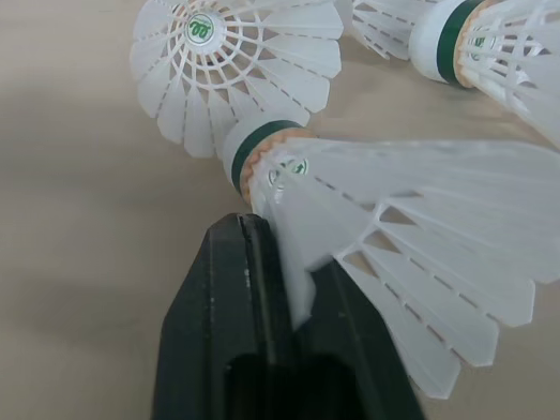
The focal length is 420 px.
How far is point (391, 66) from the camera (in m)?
0.147
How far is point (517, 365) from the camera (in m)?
0.080
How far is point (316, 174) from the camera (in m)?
0.095
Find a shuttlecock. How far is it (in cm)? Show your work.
Location: (238, 30)
Opposite edges: (134, 75), (333, 5)
Apparent size = sqrt((333 - 134)^2 + (75 - 5)^2) = 211 px
Physical size ≈ 6.7 cm
Depth = focal length * physical size / apparent size = 420 * 6.7 / 211 = 13.3 cm
